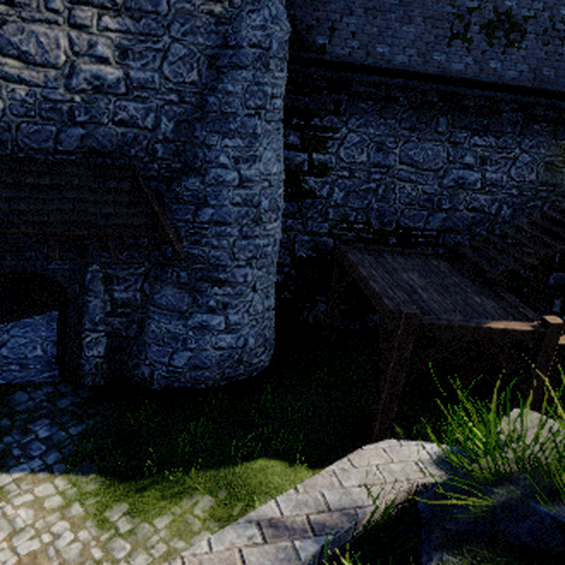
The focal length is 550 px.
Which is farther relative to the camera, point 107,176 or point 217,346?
point 217,346

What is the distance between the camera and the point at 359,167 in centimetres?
1486

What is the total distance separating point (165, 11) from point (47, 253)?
5.65 m

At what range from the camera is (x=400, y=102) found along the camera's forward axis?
1430 centimetres

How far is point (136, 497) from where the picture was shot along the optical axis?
33.5 feet

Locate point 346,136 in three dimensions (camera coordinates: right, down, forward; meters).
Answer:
(1.65, -3.95, 14.42)

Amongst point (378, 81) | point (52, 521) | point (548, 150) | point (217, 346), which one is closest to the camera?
point (52, 521)

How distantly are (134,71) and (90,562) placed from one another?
8.70 m

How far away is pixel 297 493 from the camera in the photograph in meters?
4.31

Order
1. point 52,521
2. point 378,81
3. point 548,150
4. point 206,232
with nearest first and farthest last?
point 52,521
point 206,232
point 378,81
point 548,150

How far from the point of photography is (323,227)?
15426 millimetres

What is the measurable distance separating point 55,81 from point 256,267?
19.1 ft

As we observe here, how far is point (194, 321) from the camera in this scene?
1257 cm

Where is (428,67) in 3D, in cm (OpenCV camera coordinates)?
(362, -545, 1355)

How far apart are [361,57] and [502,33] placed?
11.9 feet

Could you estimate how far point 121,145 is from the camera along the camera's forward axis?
1098 cm

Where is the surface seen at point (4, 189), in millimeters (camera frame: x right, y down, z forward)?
(-5424, -1823, 10090)

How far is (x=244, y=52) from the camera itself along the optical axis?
428 inches

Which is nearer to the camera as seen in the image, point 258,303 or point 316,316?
point 258,303

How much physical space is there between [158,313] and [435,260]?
6.98 m

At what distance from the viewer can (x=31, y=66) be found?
973 cm

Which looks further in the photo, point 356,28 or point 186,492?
point 356,28

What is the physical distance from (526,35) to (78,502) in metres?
14.5
